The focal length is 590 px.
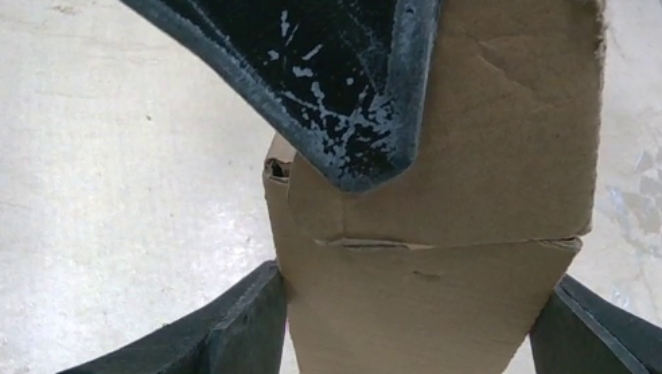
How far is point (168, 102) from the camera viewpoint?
35.0 centimetres

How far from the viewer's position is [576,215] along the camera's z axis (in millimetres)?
94

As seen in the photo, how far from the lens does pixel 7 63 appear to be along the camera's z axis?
1.176 feet

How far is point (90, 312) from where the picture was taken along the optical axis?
281mm

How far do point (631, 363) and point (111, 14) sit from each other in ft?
1.26

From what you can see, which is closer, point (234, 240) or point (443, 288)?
point (443, 288)

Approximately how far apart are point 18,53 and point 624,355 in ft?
1.23

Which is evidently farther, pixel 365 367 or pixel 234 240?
pixel 234 240

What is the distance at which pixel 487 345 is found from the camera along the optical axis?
14.3 centimetres

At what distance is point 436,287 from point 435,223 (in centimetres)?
2.6

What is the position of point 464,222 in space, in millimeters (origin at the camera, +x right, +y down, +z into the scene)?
(24, 6, 101)

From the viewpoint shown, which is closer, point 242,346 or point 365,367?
point 242,346

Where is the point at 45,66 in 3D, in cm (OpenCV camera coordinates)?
(-16.3, -7.0, 36.0)

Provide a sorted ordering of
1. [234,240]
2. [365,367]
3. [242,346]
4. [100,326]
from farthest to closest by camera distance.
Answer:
[234,240]
[100,326]
[365,367]
[242,346]

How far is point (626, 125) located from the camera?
0.36 metres

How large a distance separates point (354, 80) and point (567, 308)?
6.2 cm

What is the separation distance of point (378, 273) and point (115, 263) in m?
0.20

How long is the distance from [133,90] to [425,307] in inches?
10.69

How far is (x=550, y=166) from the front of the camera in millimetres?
86

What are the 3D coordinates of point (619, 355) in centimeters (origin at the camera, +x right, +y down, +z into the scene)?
(4.0, 2.3, 7.7)

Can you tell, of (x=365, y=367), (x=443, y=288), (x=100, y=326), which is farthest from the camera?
(x=100, y=326)

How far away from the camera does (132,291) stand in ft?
0.94

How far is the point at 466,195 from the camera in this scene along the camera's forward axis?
0.313ft
